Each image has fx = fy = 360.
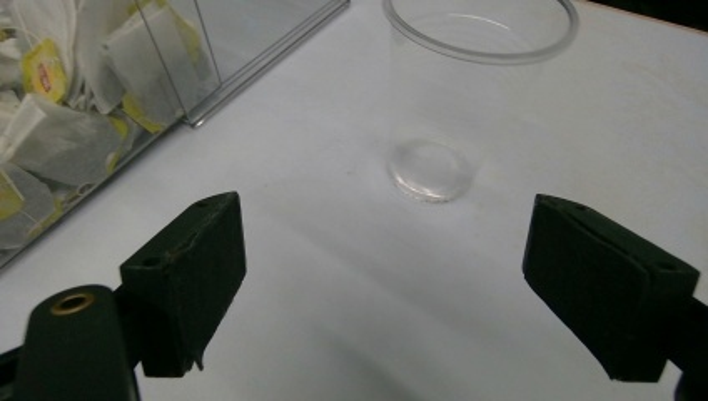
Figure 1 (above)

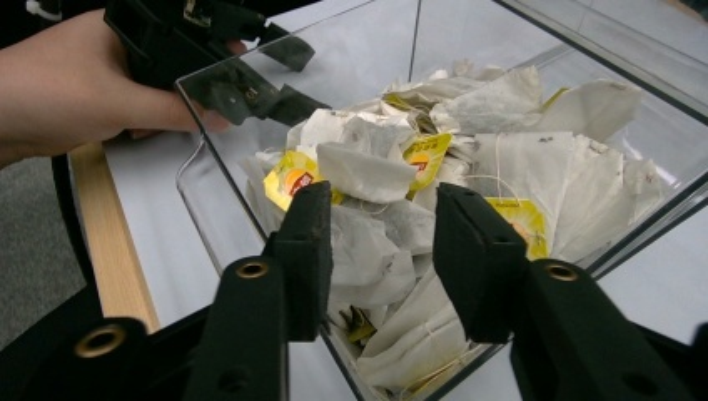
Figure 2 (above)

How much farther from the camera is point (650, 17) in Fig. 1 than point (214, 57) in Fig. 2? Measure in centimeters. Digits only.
12.1
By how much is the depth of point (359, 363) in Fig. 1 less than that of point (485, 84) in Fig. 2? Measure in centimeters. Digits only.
4.1
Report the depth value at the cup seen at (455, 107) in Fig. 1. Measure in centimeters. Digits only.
13.9
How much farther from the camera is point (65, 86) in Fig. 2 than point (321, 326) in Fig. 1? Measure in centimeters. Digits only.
4.5
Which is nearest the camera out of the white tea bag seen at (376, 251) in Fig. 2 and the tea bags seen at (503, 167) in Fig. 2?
white tea bag
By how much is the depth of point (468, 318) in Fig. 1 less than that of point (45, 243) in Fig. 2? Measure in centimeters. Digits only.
79.0
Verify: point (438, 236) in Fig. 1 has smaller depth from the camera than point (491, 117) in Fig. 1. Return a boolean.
False
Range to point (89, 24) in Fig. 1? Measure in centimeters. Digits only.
16.3
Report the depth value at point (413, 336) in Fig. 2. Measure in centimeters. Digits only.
12.4
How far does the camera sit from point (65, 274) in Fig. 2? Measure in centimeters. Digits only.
90.3
